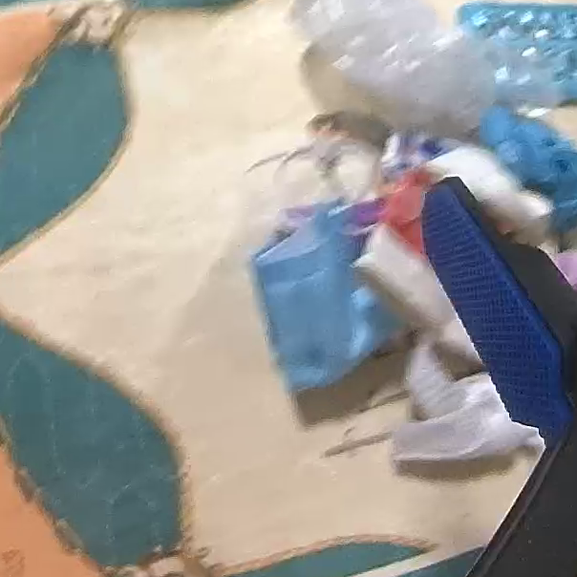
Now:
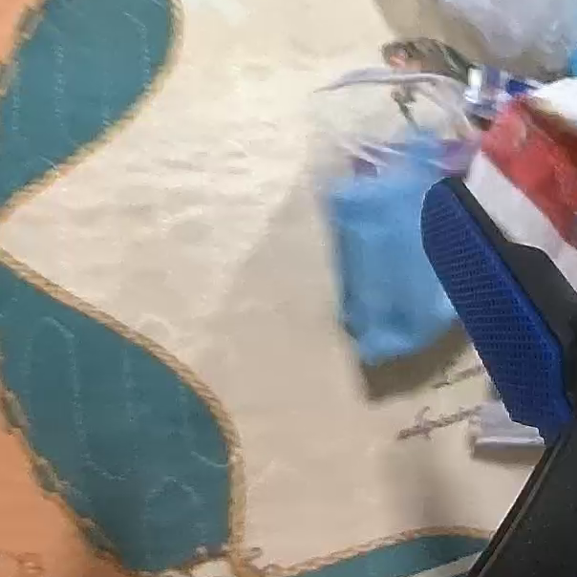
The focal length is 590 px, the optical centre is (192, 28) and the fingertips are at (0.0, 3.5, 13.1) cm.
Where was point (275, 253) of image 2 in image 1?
[212, 299]
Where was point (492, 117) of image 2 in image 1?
[400, 181]
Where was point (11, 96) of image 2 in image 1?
out of view
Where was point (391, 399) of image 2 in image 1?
[318, 422]
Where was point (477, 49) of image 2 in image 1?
[393, 117]
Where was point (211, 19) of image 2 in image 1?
[161, 105]
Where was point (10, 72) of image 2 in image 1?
out of view
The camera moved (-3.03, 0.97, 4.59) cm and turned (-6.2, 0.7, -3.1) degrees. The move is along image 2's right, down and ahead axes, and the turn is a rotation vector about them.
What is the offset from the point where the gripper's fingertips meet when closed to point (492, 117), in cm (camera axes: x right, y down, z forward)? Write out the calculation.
Same point in image 1: (400, 181)
Lens distortion: too large to triangulate
Estimated depth ~ 22.5 cm
Right of the camera ~ 12.7 cm
Down from the camera ~ 3.7 cm
Offset = (right, down, depth) - fingertips = (12.7, 3.7, 22.5) - (0.0, 3.5, 13.1) = (12.7, 0.2, 9.4) cm
Is that point where the fingertips would close? no
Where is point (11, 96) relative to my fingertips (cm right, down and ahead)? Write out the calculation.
Same point in image 1: out of view, so can't triangulate
Estimated depth ~ 23.9 cm
Right of the camera ~ -7.6 cm
Down from the camera ~ 2.9 cm
Offset = (right, down, depth) - fingertips = (-7.6, 2.9, 23.9) - (0.0, 3.5, 13.1) = (-7.6, -0.6, 10.8) cm
Is that point where the fingertips would close? no
